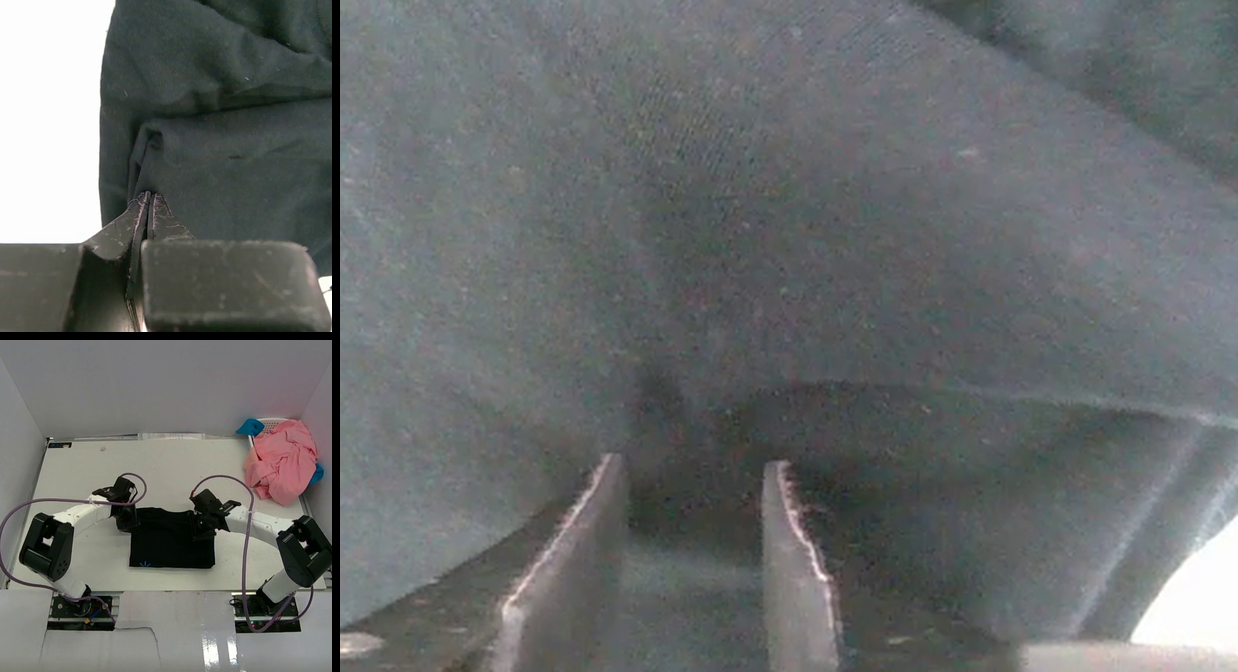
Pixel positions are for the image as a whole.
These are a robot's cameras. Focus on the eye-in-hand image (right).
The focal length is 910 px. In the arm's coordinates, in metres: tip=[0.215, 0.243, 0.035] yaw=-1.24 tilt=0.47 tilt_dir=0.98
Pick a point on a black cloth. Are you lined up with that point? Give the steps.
Black cloth: pixel (566, 161)
Spot straight below the gripper: (693, 484)
Error right in the picture ~ -0.016 m
Error up in the picture ~ 0.053 m
Picture right, in the arm's axes = (cos(yaw), sin(yaw)) = (cos(-1.24), sin(-1.24)) = (0.325, -0.946)
Picture up, in the arm's axes = (-sin(yaw), cos(yaw)) = (0.946, 0.325)
Move = error right * picture right + error up * picture up = -0.016 * (0.325, -0.946) + 0.053 * (0.946, 0.325) = (0.045, 0.032) m
Goal = tip + move = (0.215, 0.243) + (0.045, 0.032) = (0.260, 0.275) m
Distance to move = sqrt(0.045**2 + 0.032**2) = 0.055 m
Lined up (within 0.02 m)? 0.055 >= 0.02, so no
